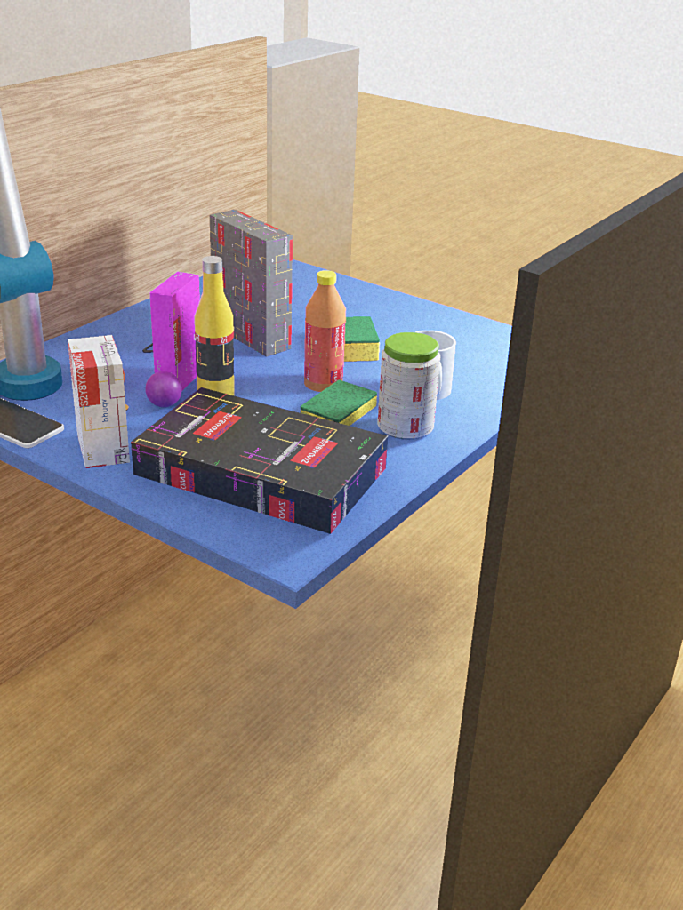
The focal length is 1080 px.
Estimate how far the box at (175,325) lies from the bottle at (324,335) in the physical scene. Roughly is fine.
approx. 0.2m
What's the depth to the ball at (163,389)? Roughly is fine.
approx. 1.7m
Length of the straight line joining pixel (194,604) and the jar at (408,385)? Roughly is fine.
approx. 0.9m
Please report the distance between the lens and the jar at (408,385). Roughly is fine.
approx. 1.6m
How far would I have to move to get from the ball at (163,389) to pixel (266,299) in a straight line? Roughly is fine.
approx. 0.3m
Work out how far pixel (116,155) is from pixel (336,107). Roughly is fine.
approx. 1.5m
